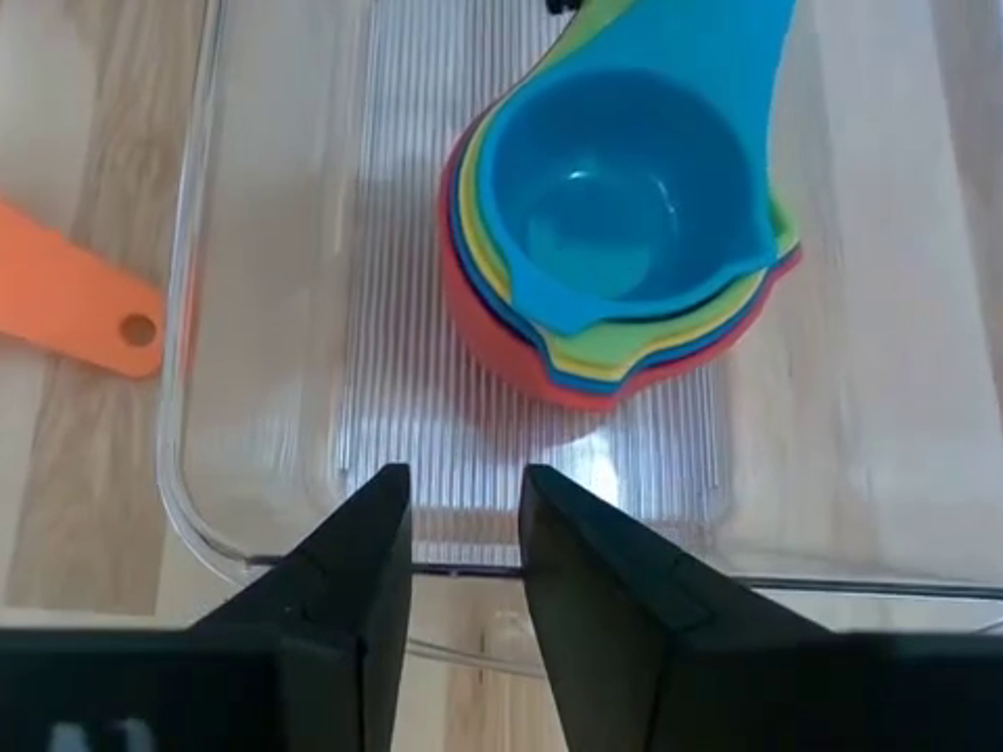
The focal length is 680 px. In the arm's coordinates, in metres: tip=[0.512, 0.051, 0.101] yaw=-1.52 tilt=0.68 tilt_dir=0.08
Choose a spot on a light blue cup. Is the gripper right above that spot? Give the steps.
Light blue cup: at (625, 199)
Spot straight below the gripper: (446, 547)
Offset right in the picture ≈ 0.046 m
Offset up in the picture ≈ 0.083 m
Picture right, in the arm's axes = (cos(yaw), sin(yaw)) = (cos(-1.52), sin(-1.52)) = (0.051, -0.999)
Picture up, in the arm's axes = (-sin(yaw), cos(yaw)) = (0.999, 0.051)
Move = offset right · picture right + offset up · picture up = 0.046 · (0.051, -0.999) + 0.083 · (0.999, 0.051) = (0.085, -0.042) m
Target = tip + move = (0.512, 0.051) + (0.085, -0.042) = (0.597, 0.009) m
Distance to move = √(0.085² + (-0.042)²) = 0.095 m
Lined up (within 0.02 m)? 0.095 ≥ 0.02, so no
